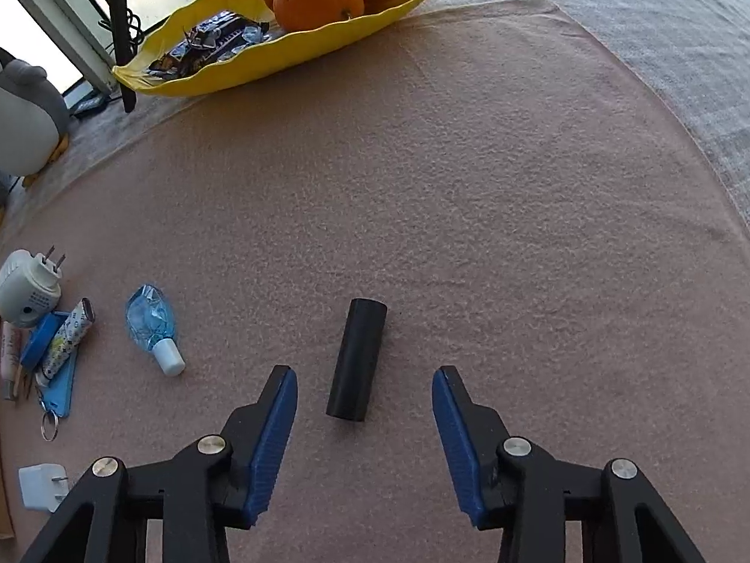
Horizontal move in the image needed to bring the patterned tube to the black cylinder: right.
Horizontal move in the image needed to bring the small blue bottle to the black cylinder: right.
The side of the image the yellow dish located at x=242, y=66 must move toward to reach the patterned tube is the left.
